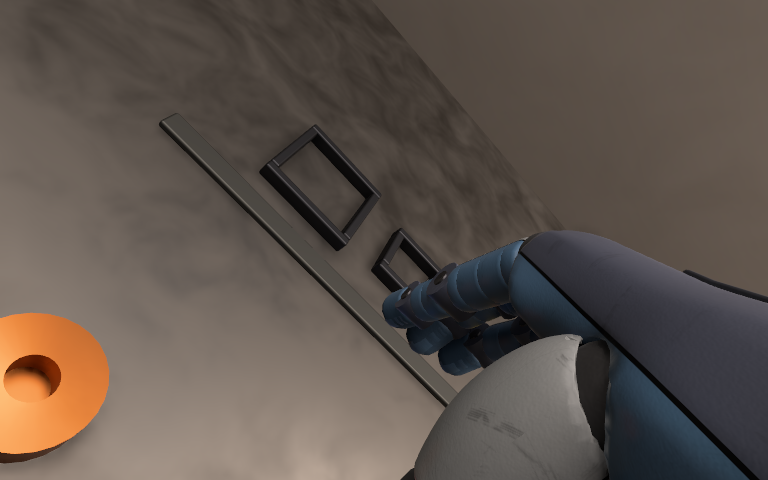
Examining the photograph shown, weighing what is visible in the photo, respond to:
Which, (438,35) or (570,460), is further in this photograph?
(438,35)

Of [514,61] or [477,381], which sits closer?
[477,381]

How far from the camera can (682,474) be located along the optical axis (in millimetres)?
56

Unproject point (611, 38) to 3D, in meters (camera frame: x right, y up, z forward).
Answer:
(0.577, 0.511, 1.272)

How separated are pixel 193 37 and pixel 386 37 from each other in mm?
318

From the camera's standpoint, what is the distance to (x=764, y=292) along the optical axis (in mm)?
1494

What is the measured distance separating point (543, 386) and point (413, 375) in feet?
1.051

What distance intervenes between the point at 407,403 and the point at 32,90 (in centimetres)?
31.1

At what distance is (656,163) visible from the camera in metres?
1.398

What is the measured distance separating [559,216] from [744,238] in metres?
0.502

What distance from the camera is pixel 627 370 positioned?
0.222 ft

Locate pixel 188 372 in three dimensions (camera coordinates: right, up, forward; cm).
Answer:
(-10.5, -7.1, 27.0)

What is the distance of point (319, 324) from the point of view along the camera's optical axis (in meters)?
0.348

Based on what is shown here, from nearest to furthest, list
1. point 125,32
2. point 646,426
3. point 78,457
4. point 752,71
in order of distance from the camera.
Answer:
point 646,426, point 78,457, point 125,32, point 752,71

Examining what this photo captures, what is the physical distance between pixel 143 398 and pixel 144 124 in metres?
0.178

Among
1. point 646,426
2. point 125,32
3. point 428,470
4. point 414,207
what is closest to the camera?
point 646,426

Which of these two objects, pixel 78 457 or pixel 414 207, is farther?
pixel 414 207

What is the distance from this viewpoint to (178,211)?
314mm

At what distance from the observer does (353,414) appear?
1.086 feet

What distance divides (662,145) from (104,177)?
1434mm

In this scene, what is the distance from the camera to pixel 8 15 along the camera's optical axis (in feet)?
0.981

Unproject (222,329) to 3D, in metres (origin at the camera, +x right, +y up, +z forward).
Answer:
(-0.095, -0.053, 0.296)

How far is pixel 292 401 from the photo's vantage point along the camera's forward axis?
0.305 m
